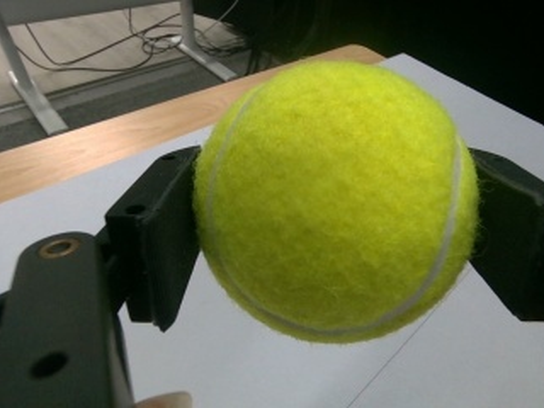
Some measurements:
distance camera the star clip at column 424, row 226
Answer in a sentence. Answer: I can't tell, because I don't see any star clip.
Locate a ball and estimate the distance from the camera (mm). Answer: column 335, row 194, 76 mm
